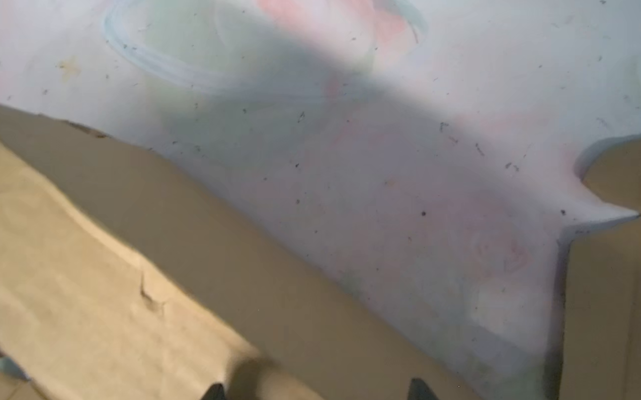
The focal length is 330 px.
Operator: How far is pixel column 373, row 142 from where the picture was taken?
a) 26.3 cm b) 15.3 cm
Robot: a
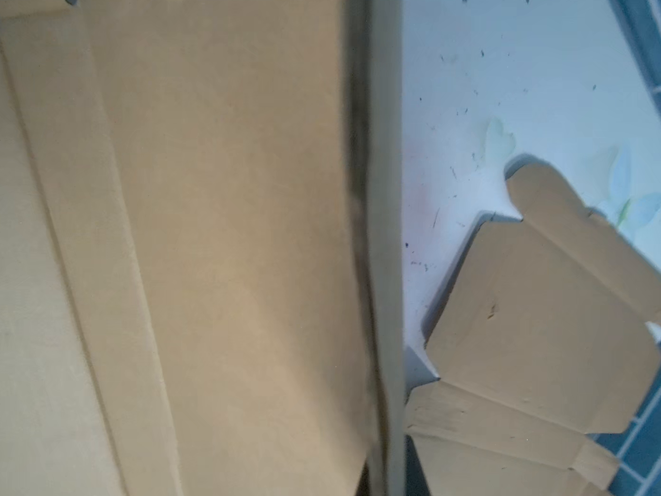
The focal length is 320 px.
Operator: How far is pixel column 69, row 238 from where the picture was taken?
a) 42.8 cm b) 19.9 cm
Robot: b
